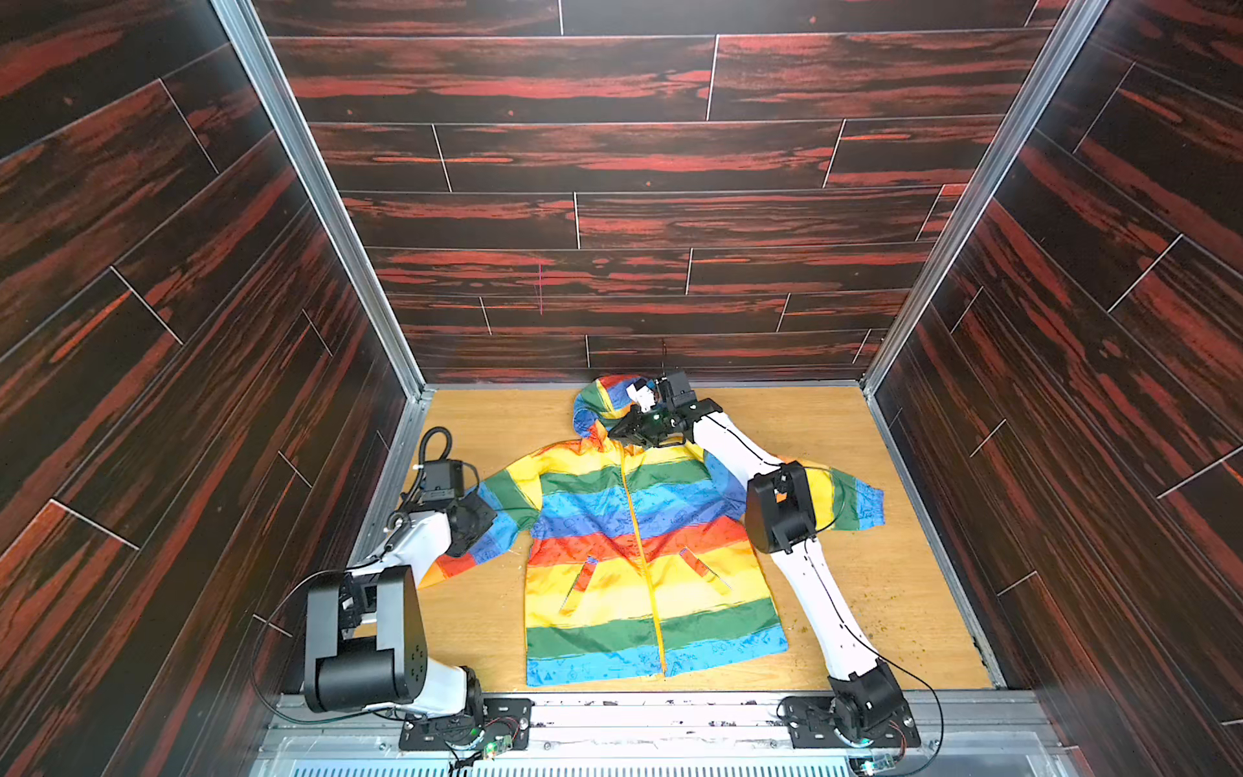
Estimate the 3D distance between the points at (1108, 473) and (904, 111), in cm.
62.0
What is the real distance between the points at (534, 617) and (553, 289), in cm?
66.0
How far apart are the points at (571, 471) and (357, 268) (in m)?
0.606
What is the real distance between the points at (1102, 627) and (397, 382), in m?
1.401
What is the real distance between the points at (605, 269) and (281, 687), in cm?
94.1
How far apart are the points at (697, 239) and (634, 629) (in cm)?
74.3
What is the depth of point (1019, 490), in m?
0.795
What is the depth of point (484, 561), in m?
0.927
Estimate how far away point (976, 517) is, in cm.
89.6
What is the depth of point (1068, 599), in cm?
70.9
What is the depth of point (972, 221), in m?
0.894
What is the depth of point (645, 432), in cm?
97.7
